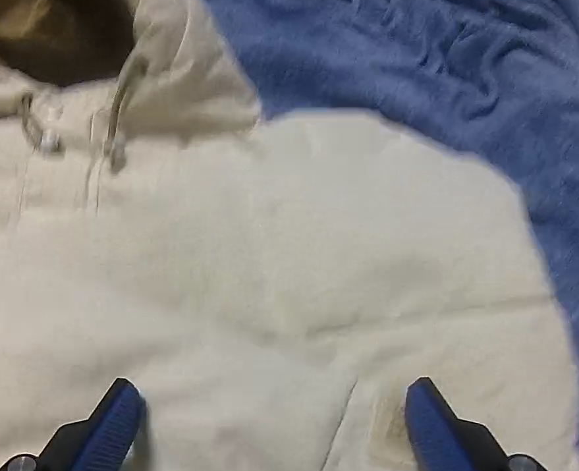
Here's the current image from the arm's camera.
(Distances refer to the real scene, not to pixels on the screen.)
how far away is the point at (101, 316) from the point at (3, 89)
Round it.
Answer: Around 11 in.
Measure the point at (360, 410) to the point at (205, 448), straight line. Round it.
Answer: Around 2 in.
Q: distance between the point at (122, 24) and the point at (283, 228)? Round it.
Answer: Around 11 in.
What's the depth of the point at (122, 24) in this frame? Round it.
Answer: Around 12 in.
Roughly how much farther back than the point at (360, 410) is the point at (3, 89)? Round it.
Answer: Around 6 in.
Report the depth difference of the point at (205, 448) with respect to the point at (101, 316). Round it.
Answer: Around -1 in.
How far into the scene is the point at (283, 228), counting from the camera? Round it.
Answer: Around 7 in.
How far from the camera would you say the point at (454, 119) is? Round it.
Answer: Around 14 in.
